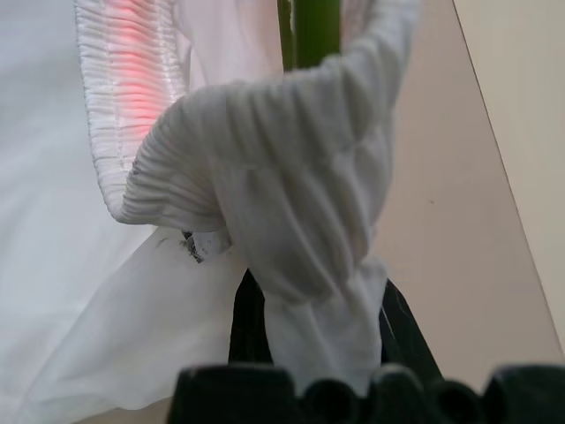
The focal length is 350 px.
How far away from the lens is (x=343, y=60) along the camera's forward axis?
0.07m

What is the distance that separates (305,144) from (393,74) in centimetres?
2.6

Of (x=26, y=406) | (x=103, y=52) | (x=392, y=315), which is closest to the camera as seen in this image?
(x=392, y=315)

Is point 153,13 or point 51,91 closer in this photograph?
point 153,13

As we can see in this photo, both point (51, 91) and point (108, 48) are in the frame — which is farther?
point (51, 91)

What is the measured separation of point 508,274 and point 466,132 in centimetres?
11.2

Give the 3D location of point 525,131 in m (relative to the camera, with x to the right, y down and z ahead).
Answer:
(0.202, -0.066, 0.287)

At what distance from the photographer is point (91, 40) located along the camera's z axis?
3.90 inches

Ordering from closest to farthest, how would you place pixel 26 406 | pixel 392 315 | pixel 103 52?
1. pixel 392 315
2. pixel 103 52
3. pixel 26 406

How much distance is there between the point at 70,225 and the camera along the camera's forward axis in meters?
0.17

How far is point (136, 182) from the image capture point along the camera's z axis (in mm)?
75

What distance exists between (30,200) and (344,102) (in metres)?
0.16

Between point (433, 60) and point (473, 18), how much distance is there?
63 mm

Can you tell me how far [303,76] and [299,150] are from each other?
15 mm

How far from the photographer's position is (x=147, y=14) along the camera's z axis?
107mm

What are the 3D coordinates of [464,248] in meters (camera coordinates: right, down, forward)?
(0.134, 0.027, 0.254)

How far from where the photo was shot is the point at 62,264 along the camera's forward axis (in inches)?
6.37

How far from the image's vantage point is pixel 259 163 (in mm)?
75

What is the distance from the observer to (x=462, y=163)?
261 millimetres

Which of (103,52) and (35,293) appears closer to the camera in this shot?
(103,52)

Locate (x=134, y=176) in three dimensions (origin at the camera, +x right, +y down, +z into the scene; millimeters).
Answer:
(-31, -7, 75)

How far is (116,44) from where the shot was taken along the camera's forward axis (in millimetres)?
101

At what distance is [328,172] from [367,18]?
36 millimetres
